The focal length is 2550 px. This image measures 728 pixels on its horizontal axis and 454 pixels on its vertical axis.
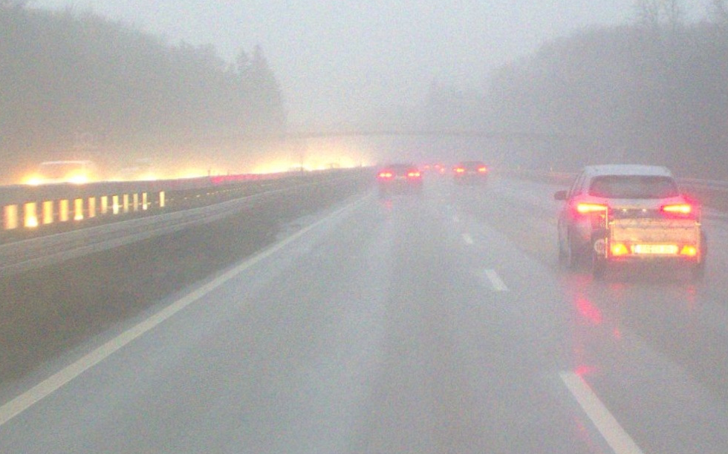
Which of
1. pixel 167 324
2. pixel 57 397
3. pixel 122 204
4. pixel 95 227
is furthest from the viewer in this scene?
pixel 122 204

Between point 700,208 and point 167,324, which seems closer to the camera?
point 167,324

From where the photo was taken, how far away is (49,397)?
16.2 m

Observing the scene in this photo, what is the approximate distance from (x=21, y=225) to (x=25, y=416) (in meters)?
10.6

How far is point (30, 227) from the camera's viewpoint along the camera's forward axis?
25.4m

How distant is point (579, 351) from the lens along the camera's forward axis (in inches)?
1256

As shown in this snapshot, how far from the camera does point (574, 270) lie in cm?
3190

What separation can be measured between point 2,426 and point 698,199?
60.9 ft

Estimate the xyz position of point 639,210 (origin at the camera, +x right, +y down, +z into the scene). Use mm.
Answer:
(3786, -223, 34811)

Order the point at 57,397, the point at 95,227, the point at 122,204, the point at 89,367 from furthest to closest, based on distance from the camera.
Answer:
the point at 122,204 > the point at 95,227 > the point at 89,367 > the point at 57,397

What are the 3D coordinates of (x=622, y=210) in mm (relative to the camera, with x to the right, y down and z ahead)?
(3557, -224, 34853)

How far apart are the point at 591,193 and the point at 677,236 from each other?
1.19m

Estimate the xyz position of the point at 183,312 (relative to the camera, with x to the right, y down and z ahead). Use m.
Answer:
(-1.75, 0.82, 24.68)

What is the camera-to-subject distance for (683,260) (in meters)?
31.8

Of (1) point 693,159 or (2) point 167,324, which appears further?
(1) point 693,159

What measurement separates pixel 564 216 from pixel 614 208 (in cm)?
64

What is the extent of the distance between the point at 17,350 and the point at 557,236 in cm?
1380

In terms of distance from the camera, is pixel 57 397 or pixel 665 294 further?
pixel 665 294

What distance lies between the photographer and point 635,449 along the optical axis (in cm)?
1370

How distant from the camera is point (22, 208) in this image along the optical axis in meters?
25.4

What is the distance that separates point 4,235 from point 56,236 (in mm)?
3319

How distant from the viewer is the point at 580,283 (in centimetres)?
3197

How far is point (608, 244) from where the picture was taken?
3192 centimetres
